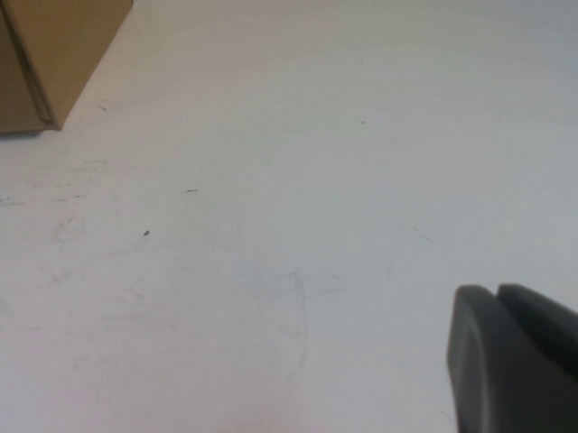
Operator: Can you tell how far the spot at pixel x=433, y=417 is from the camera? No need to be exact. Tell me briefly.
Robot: Roughly 238 mm.
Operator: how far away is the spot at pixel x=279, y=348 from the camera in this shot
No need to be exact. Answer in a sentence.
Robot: It's about 272 mm away.
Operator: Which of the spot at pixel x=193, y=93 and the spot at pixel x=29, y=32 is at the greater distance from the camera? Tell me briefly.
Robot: The spot at pixel x=193, y=93, by depth.
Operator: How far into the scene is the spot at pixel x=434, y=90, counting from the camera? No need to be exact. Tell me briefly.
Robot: About 457 mm from the camera.
